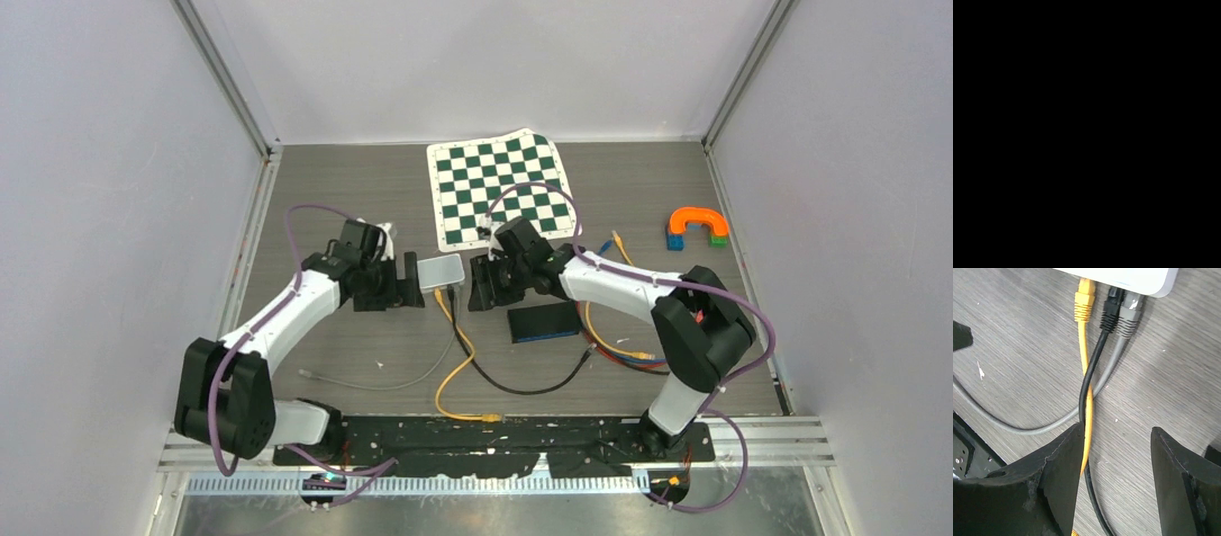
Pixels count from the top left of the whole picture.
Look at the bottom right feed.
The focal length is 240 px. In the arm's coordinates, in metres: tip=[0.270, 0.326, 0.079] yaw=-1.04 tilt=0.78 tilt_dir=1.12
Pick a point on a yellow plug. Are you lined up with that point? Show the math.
Yellow plug: pixel (1084, 294)
Going straight down, the gripper lands at: (1152, 405)
Error right in the picture ≈ -0.053 m
Error up in the picture ≈ 0.088 m
Picture right, in the arm's axes = (cos(yaw), sin(yaw)) = (cos(-1.04), sin(-1.04)) = (0.506, -0.862)
Picture up, in the arm's axes = (-sin(yaw), cos(yaw)) = (0.862, 0.506)
Move = error right × picture right + error up × picture up = -0.053 × (0.506, -0.862) + 0.088 × (0.862, 0.506) = (0.049, 0.090) m
Goal = tip + move = (0.270, 0.326) + (0.049, 0.090) = (0.319, 0.416) m
Distance to move = √(0.049² + 0.090²) = 0.102 m
Lined up (within 0.02 m)? 0.102 ≥ 0.02, so no
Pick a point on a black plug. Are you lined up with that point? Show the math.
Black plug: pixel (1110, 305)
Going straight down, the gripper lands at: (1152, 405)
Error right in the picture ≈ -0.031 m
Error up in the picture ≈ 0.079 m
Picture right, in the arm's axes = (cos(yaw), sin(yaw)) = (cos(-1.04), sin(-1.04)) = (0.506, -0.862)
Picture up, in the arm's axes = (-sin(yaw), cos(yaw)) = (0.862, 0.506)
Move = error right × picture right + error up × picture up = -0.031 × (0.506, -0.862) + 0.079 × (0.862, 0.506) = (0.052, 0.067) m
Goal = tip + move = (0.270, 0.326) + (0.052, 0.067) = (0.322, 0.393) m
Distance to move = √(0.052² + 0.067²) = 0.085 m
Lined up (within 0.02 m)? 0.085 ≥ 0.02, so no
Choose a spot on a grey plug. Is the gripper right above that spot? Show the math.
Grey plug: pixel (1130, 314)
Going straight down, the gripper lands at: (1152, 405)
Error right in the picture ≈ -0.018 m
Error up in the picture ≈ 0.073 m
Picture right, in the arm's axes = (cos(yaw), sin(yaw)) = (cos(-1.04), sin(-1.04)) = (0.506, -0.862)
Picture up, in the arm's axes = (-sin(yaw), cos(yaw)) = (0.862, 0.506)
Move = error right × picture right + error up × picture up = -0.018 × (0.506, -0.862) + 0.073 × (0.862, 0.506) = (0.054, 0.052) m
Goal = tip + move = (0.270, 0.326) + (0.054, 0.052) = (0.324, 0.378) m
Distance to move = √(0.054² + 0.052²) = 0.075 m
Lined up (within 0.02 m)? 0.075 ≥ 0.02, so no
